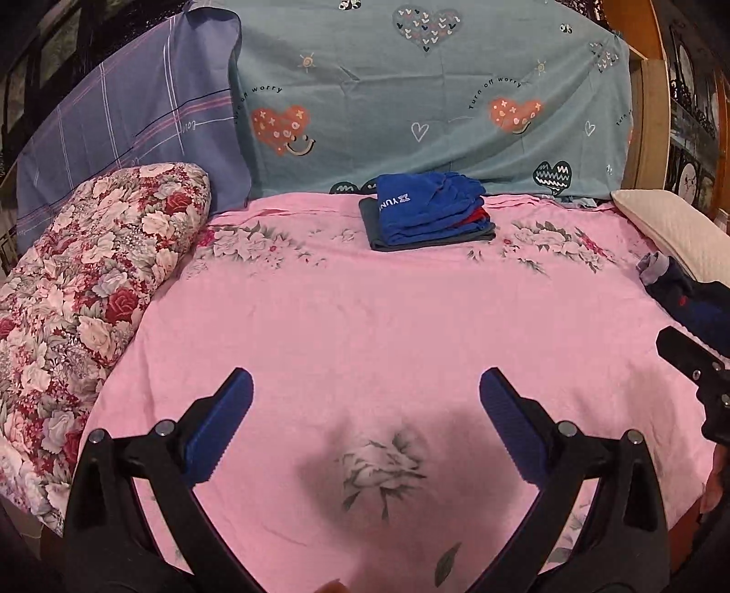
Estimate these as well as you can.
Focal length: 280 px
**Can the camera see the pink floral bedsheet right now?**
Yes

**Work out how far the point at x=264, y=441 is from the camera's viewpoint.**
22.7 cm, roughly.

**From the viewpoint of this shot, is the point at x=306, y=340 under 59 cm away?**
Yes

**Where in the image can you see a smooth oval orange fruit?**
I don't see the smooth oval orange fruit anywhere in the frame.

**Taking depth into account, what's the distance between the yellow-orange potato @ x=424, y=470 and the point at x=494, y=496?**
I'd need a view that shows the yellow-orange potato, and this one doesn't.

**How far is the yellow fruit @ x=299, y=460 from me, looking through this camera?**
I don't see a yellow fruit.

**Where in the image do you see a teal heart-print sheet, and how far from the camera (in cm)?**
x=434, y=100, 53.8 cm

